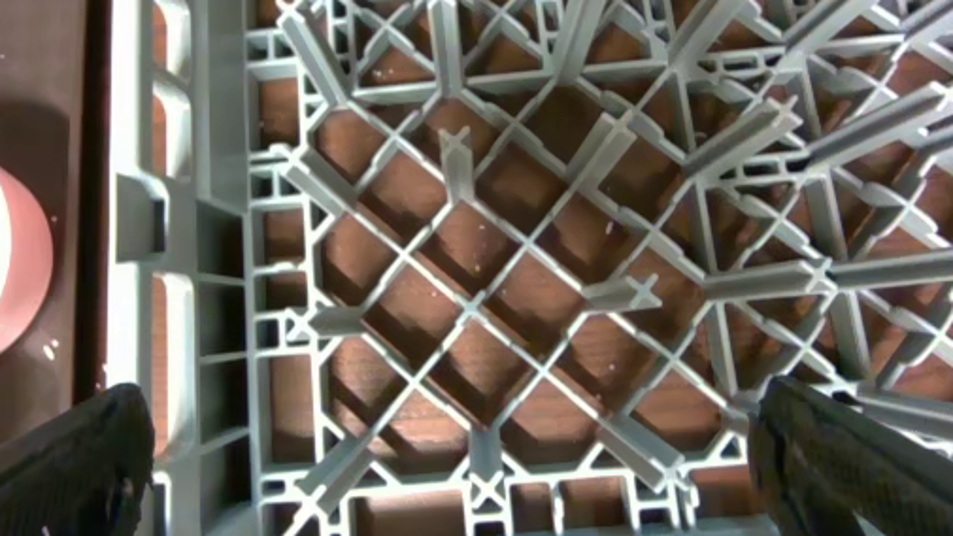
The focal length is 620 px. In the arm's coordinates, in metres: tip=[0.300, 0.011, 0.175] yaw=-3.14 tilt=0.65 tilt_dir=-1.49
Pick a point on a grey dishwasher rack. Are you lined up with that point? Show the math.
Grey dishwasher rack: at (459, 172)
Going straight down, the gripper lands at: (466, 378)
Gap right in the image ≈ -0.001 m
Gap up in the image ≈ 0.075 m
Image right, in the arm's axes = (cos(yaw), sin(yaw)) = (cos(-3.14), sin(-3.14)) = (-1.000, -0.002)
Image up, in the arm's axes = (-sin(yaw), cos(yaw)) = (0.002, -1.000)
Move = gap right × image right + gap up × image up = -0.001 × (-1.000, -0.002) + 0.075 × (0.002, -1.000) = (0.001, -0.075) m
Target = tip + move = (0.300, 0.011) + (0.001, -0.075) = (0.301, -0.064) m
Distance to move = √(0.001² + (-0.075)²) = 0.075 m
Lined up (within 0.02 m)? 0.075 ≥ 0.02, so no
